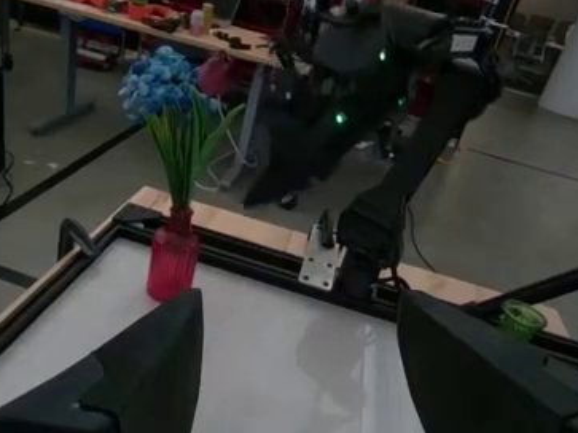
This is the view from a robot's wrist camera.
| the spot at pixel 306,352 depth (from camera) (metres) | 0.66 |
| the spot at pixel 343,48 distance from lens (metres) | 0.49 |
| depth of the spot at pixel 199,11 (metres) | 2.89 |
| distance camera to the spot at pixel 382,355 (metres) | 0.69 |
| line length the spot at pixel 470,225 to the spot at pixel 66,152 (metres) | 2.48 |
